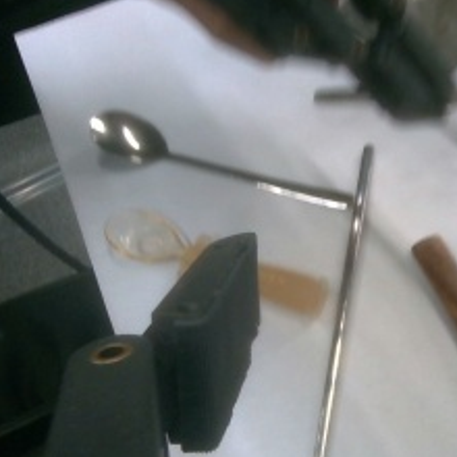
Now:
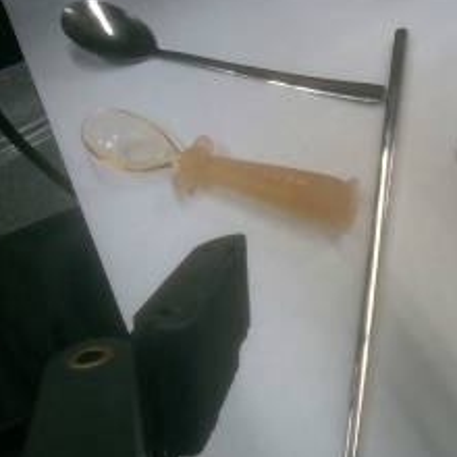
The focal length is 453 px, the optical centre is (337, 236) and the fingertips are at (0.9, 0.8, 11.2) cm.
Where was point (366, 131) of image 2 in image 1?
[335, 234]
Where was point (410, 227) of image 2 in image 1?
[367, 315]
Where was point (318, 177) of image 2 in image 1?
[295, 272]
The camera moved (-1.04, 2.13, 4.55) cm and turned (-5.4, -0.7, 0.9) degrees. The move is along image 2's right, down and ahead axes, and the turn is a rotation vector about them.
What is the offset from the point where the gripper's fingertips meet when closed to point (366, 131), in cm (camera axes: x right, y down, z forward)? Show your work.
In image 1: (335, 234)
Lens distortion: small
Corrected for the turn = (335, 234) rotated by (5.4, 0.7, -0.9) degrees = (340, 191)
Disparity in y = 191 - 131 = 60 px
Pixels from centre = 191 - 236 = -45 px
Depth = (focal length * move down - pixels from centre * move ahead) / disparity = (453 * 2.13 - (-45) * 4.55) / 60 = (964.89 - (-204.75)) / 60 = 1169.64 / 60 = 19.5 cm
Right of the camera = (x - centre x) * depth / focal length = (366 - 337) * 19.5 / 453 = 1.2 cm
Down from the camera = (y - centre y) * depth / focal length = (131 - 236) * 19.5 / 453 = -4.5 cm
From the fingertips = (right, down, depth) - fingertips = (1.2, -4.5, 19.5) - (0.9, 0.8, 11.2) = (0.3, -5.3, 8.3) cm
Is that point where the fingertips would close? no
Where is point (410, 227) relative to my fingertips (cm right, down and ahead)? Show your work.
In image 1: (367, 315)
Lens distortion: small
Corrected for the turn = (367, 315) rotated by (5.4, 0.7, -0.9) degrees = (373, 271)
Disparity in y = 271 - 227 = 44 px
Pixels from centre = 271 - 236 = 35 px
Depth = (focal length * move down - pixels from centre * move ahead) / disparity = (453 * 2.13 - 35 * 4.55) / 44 = (964.89 - 159.25) / 44 = 805.64 / 44 = 18.3 cm
Right of the camera = (x - centre x) * depth / focal length = (410 - 337) * 18.3 / 453 = 2.9 cm
Down from the camera = (y - centre y) * depth / focal length = (227 - 236) * 18.3 / 453 = -0.4 cm
From the fingertips = (right, down, depth) - fingertips = (2.9, -0.4, 18.3) - (0.9, 0.8, 11.2) = (2.0, -1.2, 7.1) cm
Is that point where the fingertips would close? no
